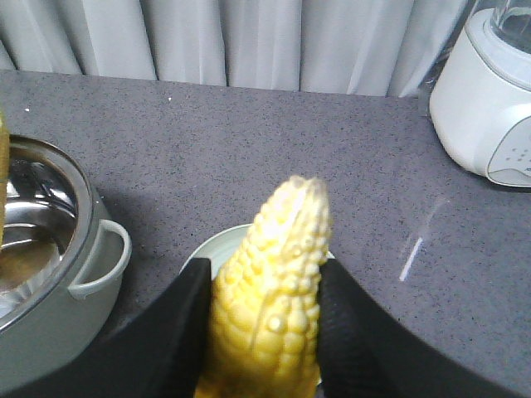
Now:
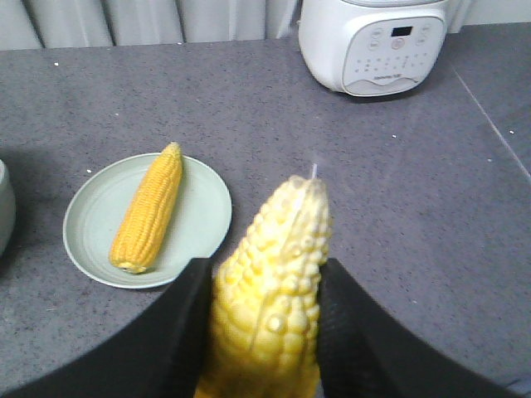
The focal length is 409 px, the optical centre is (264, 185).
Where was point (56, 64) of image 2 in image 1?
[169, 100]
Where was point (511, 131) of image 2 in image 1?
out of view
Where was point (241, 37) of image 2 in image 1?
[360, 91]
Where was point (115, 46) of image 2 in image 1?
[229, 86]
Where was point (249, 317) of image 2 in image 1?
moved
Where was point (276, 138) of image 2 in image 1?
[400, 221]
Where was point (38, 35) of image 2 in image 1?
[154, 65]
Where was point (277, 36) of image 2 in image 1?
[401, 95]
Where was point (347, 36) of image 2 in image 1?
[508, 121]
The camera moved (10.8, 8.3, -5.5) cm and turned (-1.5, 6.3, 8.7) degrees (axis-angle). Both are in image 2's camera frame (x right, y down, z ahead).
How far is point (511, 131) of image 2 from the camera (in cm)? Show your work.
In image 1: out of view, so can't triangulate
Depth by eye ~ 66.2 cm
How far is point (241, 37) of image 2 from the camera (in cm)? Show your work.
In image 1: (360, 91)
Lens distortion: small
Without the rotation = (360, 91) rotated by (1.5, -6.3, -8.7) degrees = (298, 71)
Disparity in x = 298 - 241 = 57 px
Pixels from centre = 298 - 264 = 34 px
Depth = (focal length * move right - pixels from centre * move ahead) / disparity = (409 * 10.8 - 34 * (-5.5)) / 57 = (4417.2 - (-187)) / 57 = 4604.2 / 57 = 80.8 cm
